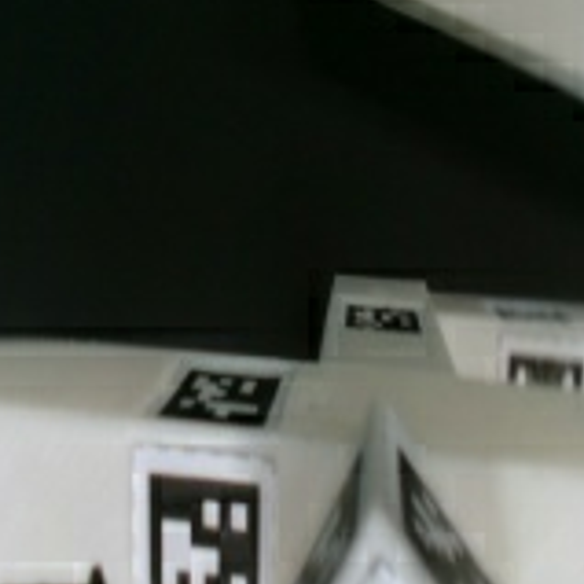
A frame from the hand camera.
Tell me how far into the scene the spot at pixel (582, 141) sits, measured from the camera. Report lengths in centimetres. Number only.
18.2
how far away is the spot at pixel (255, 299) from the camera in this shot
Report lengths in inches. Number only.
7.9
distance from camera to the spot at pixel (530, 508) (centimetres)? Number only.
9.6
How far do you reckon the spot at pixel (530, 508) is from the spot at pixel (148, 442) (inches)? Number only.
2.6
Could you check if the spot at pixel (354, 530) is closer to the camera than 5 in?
Yes.
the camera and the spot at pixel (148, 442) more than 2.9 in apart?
Yes.
